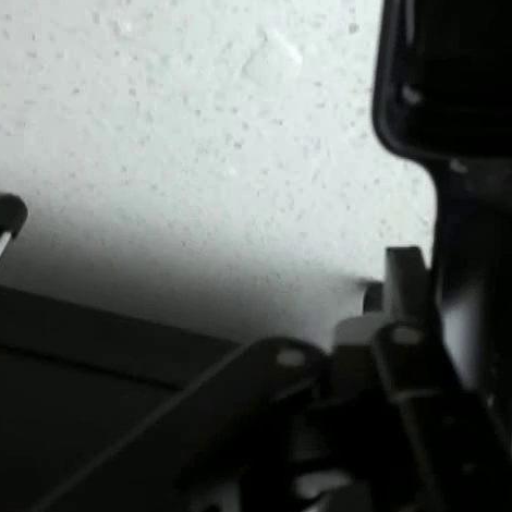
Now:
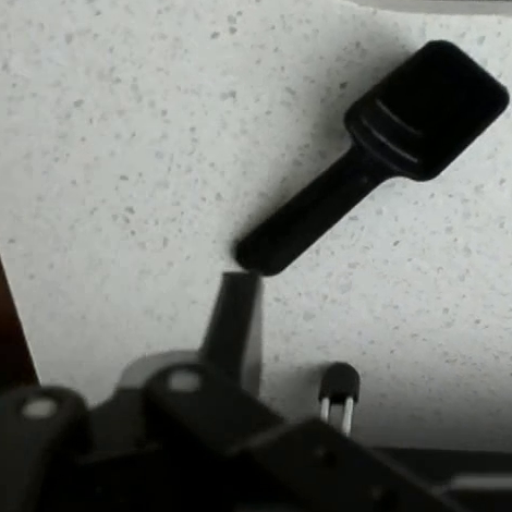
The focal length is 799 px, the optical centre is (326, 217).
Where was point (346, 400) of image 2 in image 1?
[4, 233]
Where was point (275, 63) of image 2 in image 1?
out of view
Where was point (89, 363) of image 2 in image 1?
out of view
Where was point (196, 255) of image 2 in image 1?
out of view
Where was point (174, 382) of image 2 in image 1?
on the gripper
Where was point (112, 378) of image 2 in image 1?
out of view
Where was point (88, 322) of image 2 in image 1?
out of view
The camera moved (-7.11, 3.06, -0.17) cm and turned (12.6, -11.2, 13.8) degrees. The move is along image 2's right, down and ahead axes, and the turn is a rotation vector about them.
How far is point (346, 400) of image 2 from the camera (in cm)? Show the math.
In image 1: (4, 233)
Lens distortion: small
With the camera's turn undone = (4, 233) rotated by (-12.6, 11.2, -13.8) degrees = (198, 463)
Parallax in x = 198 - 346 = -148 px
Pixels from centre = 198 - 326 = -128 px
Depth = (focal length * move right - pixels from centre * move ahead) / parallax = (799 * (-7.11) - (-128) * (-0.17)) / (-148) = (-5680.89 - 21.76) / (-148) = -5702.65 / (-148) = 38.5 cm
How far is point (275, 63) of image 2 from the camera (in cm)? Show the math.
In image 1: out of view, so can't triangulate
Estimated depth ≈ 31.9 cm
